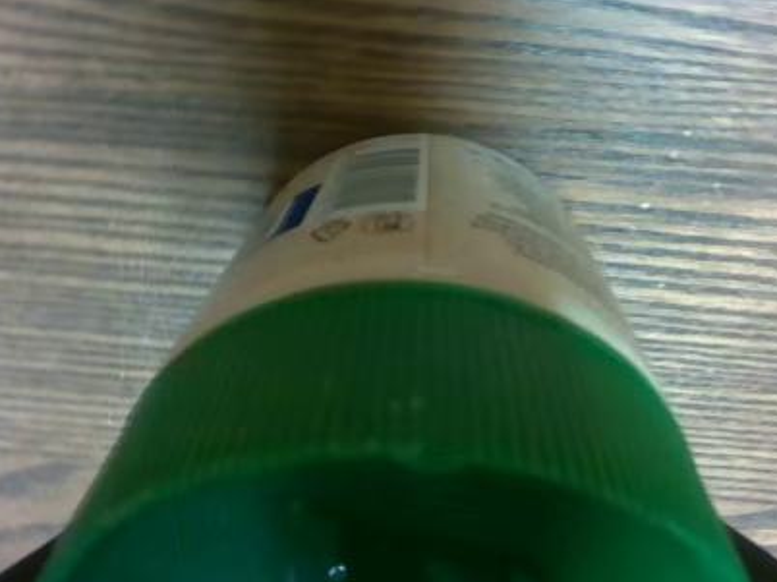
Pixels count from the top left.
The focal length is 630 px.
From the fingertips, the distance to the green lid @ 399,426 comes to 5 cm.
